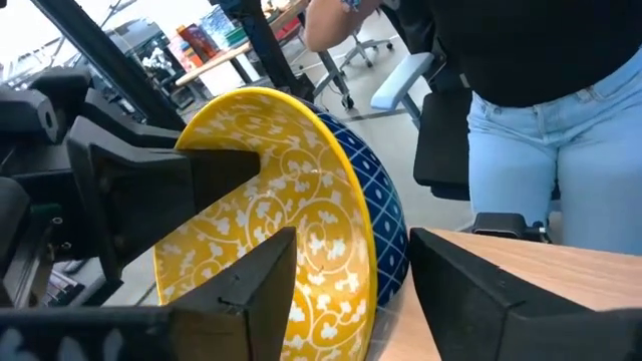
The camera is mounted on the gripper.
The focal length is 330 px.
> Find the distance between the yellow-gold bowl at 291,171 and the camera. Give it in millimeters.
160 millimeters
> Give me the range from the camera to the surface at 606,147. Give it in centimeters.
61.9 centimeters
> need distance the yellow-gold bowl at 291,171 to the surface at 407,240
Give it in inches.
2.8 inches
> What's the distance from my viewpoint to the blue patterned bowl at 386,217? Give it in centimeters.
10.2 centimeters
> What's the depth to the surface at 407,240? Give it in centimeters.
11.0 centimeters
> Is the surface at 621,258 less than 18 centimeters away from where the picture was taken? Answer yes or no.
no
